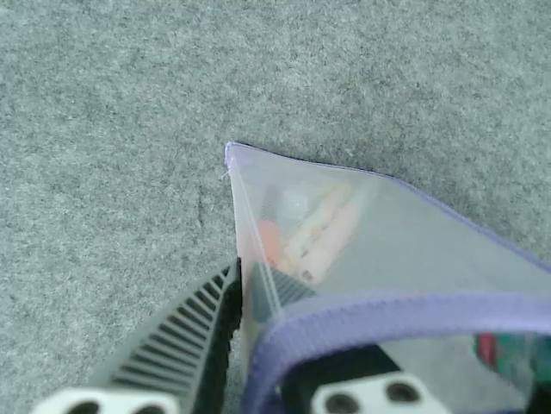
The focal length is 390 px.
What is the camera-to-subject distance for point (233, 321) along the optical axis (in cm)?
11.9

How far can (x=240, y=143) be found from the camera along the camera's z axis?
28.0cm

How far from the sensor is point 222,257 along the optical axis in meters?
0.272

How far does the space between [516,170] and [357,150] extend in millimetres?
134

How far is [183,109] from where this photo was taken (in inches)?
10.86

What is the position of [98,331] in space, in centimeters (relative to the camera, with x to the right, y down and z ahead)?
(-11.5, 8.1, 25.6)

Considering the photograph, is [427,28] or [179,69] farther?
[427,28]

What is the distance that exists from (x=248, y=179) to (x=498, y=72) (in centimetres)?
22.9

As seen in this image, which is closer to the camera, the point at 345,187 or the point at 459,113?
the point at 345,187

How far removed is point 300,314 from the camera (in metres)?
0.097

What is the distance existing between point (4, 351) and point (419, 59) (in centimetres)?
35.9

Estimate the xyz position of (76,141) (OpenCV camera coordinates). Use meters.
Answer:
(-0.134, -0.044, 0.265)

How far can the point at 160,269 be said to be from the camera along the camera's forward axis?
26.5 centimetres

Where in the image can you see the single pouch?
(370, 250)

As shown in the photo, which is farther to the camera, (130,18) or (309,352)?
(130,18)

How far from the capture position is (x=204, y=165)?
275mm

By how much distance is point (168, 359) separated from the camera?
88 mm

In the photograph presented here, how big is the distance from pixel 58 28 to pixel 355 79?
214 mm
